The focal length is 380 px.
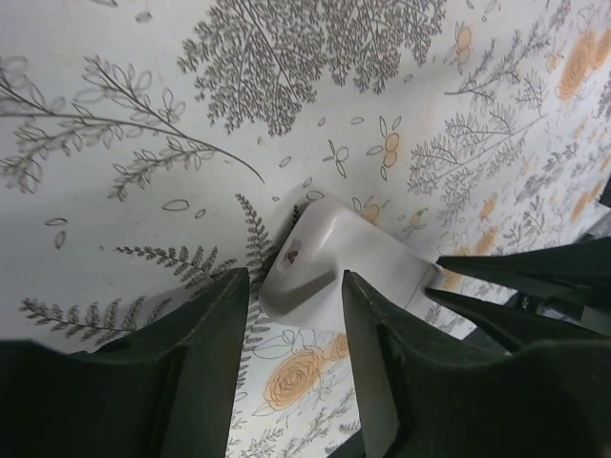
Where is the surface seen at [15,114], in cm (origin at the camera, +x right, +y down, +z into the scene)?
(-6.6, -2.8, 8.7)

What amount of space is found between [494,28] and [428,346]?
0.604 ft

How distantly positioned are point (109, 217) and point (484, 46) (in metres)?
0.191

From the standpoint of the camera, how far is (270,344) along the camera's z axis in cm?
18.1

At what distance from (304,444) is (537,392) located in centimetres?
24.8

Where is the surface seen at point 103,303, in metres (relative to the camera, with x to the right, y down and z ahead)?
(-0.062, 0.023, 0.119)

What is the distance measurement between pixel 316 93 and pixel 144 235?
0.078 m

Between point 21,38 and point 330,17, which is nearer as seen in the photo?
point 21,38

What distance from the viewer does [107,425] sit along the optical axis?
4.7 centimetres

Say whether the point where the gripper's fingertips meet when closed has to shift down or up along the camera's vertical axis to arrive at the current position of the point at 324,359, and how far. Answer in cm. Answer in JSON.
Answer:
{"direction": "down", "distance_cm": 5.6}

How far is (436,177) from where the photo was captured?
21.1cm

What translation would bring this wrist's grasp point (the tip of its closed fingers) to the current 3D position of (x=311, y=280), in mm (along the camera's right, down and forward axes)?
(7, 1, 0)

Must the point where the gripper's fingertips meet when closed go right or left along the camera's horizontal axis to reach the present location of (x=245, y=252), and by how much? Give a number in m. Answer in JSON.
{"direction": "left", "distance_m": 0.019}

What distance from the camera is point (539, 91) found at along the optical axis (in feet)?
0.805

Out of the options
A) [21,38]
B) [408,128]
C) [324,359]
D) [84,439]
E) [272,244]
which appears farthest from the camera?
[324,359]

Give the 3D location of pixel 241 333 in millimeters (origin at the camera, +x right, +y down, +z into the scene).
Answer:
(-20, 35, 129)

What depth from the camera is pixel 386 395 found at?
7.3 centimetres

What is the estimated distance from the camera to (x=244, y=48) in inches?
4.47

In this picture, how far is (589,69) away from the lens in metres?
0.280

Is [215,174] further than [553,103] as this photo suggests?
No

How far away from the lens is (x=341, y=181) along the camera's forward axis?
164mm

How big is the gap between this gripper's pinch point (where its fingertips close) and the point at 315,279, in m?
0.009

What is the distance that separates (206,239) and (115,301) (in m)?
0.036

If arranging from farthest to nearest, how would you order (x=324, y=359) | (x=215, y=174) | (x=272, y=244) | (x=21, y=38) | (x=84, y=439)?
(x=324, y=359), (x=272, y=244), (x=215, y=174), (x=21, y=38), (x=84, y=439)

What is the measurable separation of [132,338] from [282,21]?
0.333 ft

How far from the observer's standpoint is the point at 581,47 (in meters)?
0.257

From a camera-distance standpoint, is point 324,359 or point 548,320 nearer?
point 548,320
